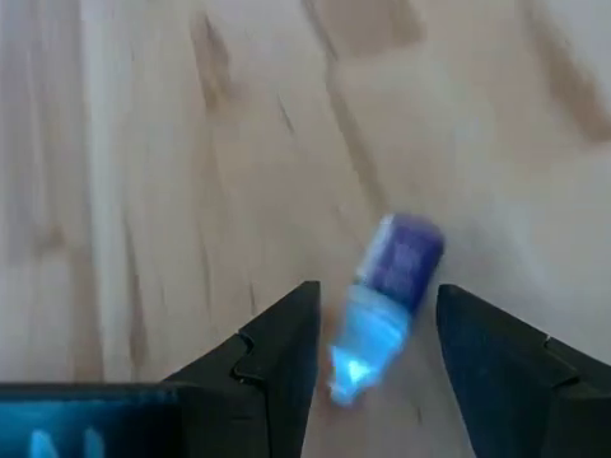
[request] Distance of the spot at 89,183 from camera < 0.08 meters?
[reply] Nope.
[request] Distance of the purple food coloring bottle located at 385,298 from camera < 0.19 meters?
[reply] Yep.
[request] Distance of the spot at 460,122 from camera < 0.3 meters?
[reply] Yep.
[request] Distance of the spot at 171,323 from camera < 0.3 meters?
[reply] Yep.
